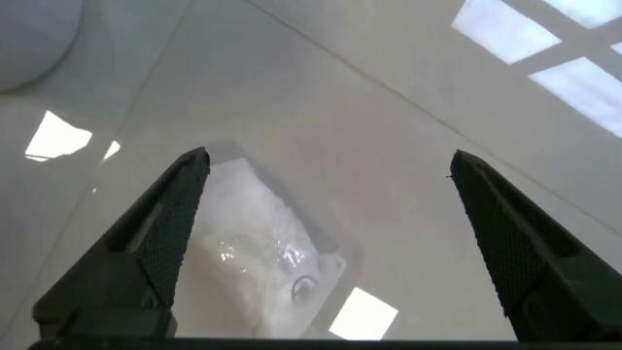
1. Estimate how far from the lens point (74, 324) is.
About 70 mm from the camera.
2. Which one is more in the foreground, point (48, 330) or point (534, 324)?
Point (48, 330) is nearer.
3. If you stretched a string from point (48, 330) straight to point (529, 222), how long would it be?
I'd say 138 mm.
